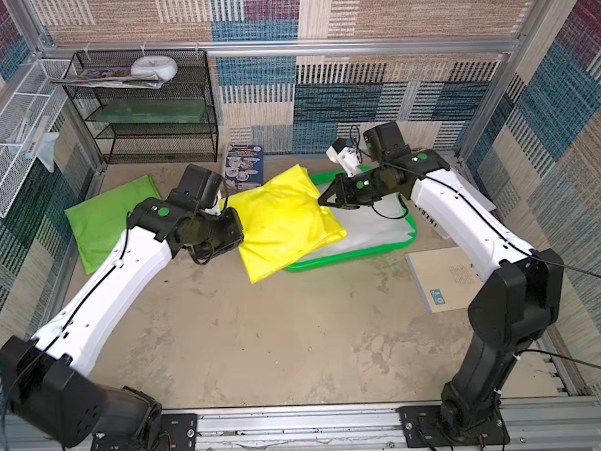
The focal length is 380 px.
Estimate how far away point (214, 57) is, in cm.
100.2
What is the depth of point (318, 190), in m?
0.842
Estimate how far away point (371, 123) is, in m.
1.188
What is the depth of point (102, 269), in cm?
47.4
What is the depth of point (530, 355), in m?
0.844
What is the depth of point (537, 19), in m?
0.898
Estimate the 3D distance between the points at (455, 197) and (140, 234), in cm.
45.2
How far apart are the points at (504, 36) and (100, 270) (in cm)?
106.1
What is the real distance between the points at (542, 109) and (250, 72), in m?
0.727
